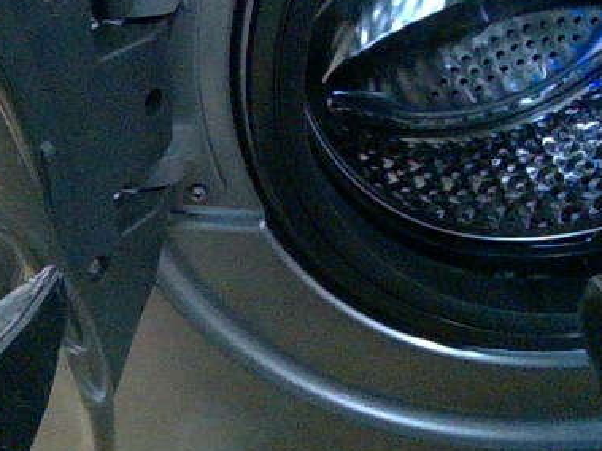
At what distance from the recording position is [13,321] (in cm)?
8.1

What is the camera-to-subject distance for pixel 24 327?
0.082 metres

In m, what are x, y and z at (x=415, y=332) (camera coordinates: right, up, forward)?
(0.076, -0.071, 0.440)

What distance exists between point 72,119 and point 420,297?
0.278m

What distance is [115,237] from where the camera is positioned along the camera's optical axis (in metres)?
0.273

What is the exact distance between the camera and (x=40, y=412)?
3.62 inches

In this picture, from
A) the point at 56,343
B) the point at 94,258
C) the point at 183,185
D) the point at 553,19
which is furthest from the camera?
the point at 553,19

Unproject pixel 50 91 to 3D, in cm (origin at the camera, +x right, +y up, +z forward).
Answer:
(-8.5, 4.5, 20.7)

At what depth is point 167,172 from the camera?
0.313m

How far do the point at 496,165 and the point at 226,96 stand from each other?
0.380 metres

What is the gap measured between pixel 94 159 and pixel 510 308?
0.324 m

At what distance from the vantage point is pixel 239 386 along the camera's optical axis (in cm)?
44.1

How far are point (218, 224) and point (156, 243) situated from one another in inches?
2.14

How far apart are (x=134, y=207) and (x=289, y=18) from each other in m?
0.115

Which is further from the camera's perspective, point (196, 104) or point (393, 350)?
point (393, 350)

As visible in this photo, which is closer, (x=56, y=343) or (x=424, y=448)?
(x=56, y=343)

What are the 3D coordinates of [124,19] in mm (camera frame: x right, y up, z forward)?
(-72, 84, 249)

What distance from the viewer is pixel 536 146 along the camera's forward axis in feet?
2.161

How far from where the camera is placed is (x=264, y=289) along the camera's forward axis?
0.400m

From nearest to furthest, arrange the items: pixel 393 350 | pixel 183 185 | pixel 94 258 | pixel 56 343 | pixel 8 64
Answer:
pixel 56 343
pixel 8 64
pixel 94 258
pixel 183 185
pixel 393 350

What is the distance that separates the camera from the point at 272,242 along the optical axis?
0.377 m

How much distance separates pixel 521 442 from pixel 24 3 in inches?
17.76
